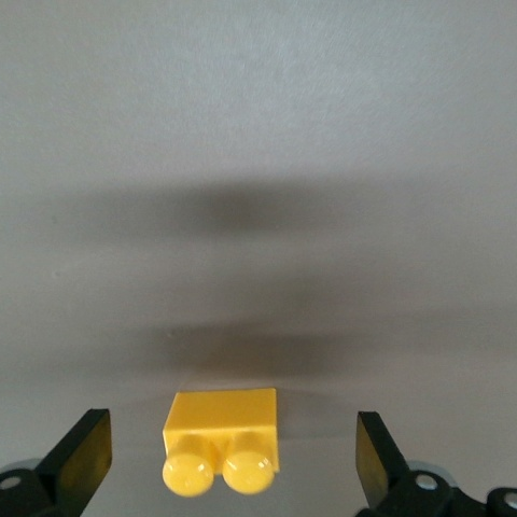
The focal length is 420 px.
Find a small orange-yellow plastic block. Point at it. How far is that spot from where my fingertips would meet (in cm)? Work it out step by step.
Where the fingertips would meet: at (235, 420), depth ≈ 16.4 cm
Small orange-yellow plastic block: at (217, 431), depth ≈ 22.7 cm
Forward = object depth − fingertip depth = 22.7 − 16.4 = 6.3 cm
Right of the fingertips ≈ -1.4 cm
Down from the fingertips ≈ 2.9 cm
Straight-line distance = √(forward² + right² + down²) = √(6.3² + (-1.4)² + 2.9²) = 7.1 cm
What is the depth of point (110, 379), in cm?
26.0
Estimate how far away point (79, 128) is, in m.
0.216
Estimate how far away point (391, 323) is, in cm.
24.8
